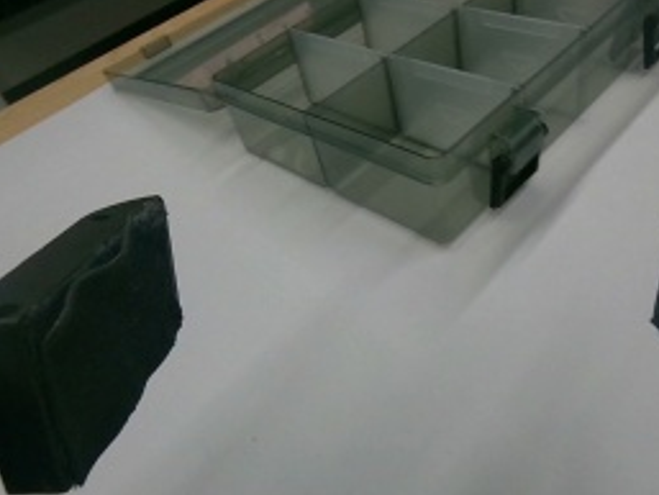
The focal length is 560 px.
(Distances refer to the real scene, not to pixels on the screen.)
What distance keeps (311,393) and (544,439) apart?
7.0 cm

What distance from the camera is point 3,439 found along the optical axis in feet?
0.230

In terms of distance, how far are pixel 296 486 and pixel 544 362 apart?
80 mm

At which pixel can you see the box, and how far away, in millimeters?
[437, 83], 217 millimeters

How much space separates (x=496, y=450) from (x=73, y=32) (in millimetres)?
1777

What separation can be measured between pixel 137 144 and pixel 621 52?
0.812 ft

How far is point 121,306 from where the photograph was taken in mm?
82

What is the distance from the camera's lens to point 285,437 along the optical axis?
0.166 meters

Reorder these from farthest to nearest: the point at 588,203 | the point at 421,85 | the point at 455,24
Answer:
the point at 455,24 → the point at 421,85 → the point at 588,203

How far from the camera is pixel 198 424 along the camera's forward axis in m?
0.176

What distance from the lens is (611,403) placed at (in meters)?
0.148

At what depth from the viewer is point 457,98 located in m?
0.214

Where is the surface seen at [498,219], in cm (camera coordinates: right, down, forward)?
(6.5, -1.1, 20.8)

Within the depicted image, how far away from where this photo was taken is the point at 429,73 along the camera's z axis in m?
0.217

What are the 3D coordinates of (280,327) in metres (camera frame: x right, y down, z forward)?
(-0.016, 0.028, 0.196)

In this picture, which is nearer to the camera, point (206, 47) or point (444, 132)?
point (444, 132)

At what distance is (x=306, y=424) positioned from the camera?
167mm

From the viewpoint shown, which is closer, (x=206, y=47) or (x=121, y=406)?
(x=121, y=406)
